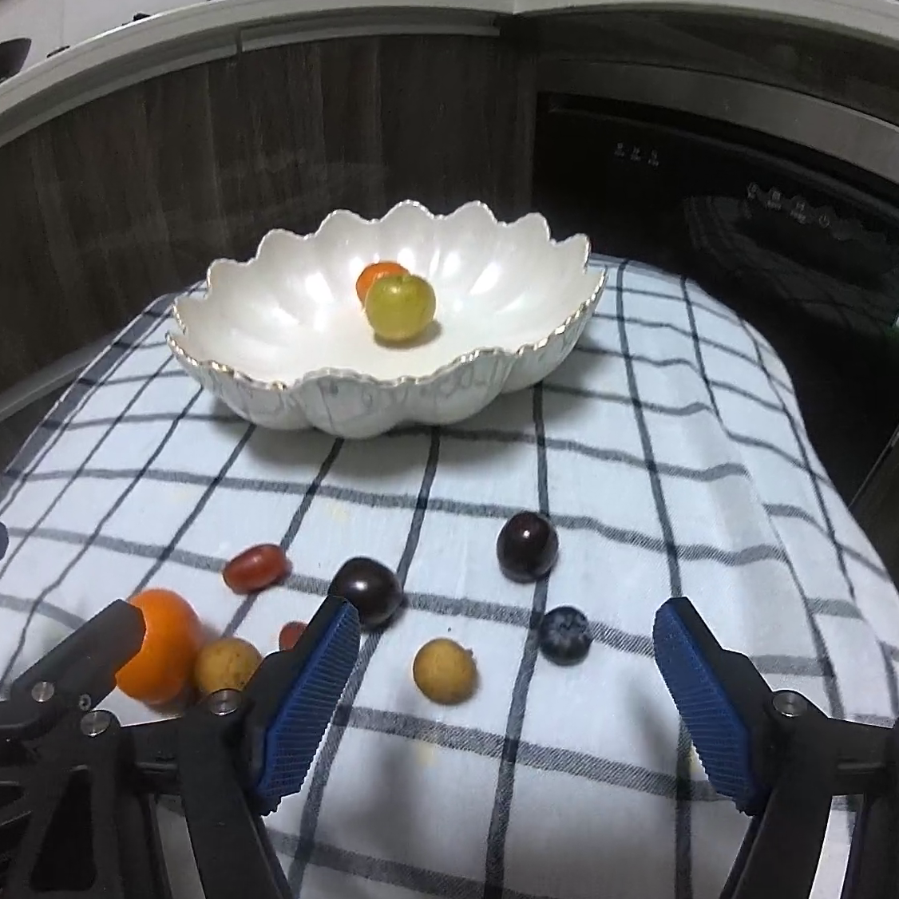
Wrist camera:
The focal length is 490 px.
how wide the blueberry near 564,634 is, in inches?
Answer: ~0.8 inches
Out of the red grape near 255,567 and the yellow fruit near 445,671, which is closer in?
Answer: the yellow fruit
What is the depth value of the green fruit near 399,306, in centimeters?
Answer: ~30.1 centimeters
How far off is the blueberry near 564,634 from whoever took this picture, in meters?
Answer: ~0.171 meters
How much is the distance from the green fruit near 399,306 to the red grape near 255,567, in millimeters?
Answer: ~189 millimeters
